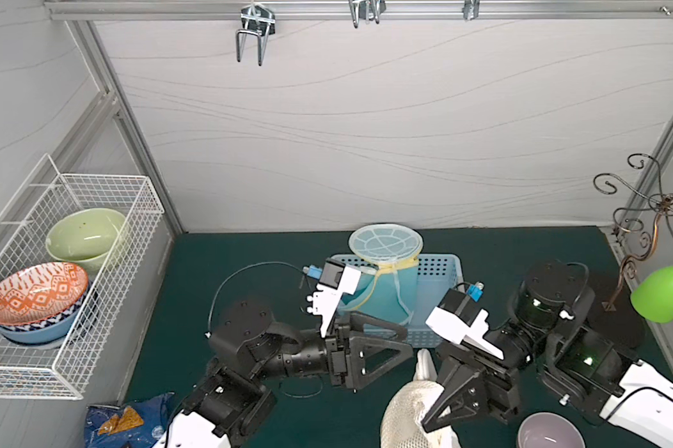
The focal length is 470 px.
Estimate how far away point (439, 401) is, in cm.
48.9
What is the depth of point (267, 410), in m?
0.548
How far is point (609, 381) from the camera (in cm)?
49.2
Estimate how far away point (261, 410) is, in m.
0.537
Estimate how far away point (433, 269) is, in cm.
110.3
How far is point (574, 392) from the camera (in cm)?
50.0
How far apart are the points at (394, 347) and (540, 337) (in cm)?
16.5
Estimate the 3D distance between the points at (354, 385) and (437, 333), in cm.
12.3
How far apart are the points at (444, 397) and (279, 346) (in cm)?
19.4
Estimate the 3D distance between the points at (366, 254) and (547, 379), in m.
0.610
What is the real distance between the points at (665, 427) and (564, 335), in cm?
12.7
